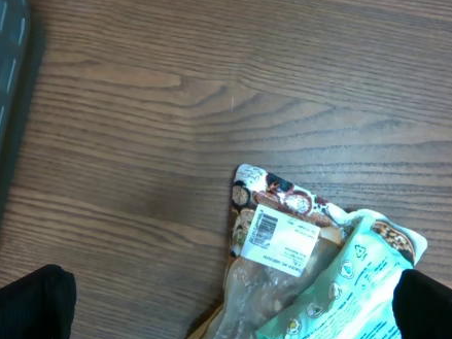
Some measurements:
The lateral move that lines the hand up with the white barcode label seen at x=282, y=237 is 4cm right.
Projected onto the approach axis, the distance from the fingertips to the white barcode label seen at x=282, y=237 comes to 12cm.
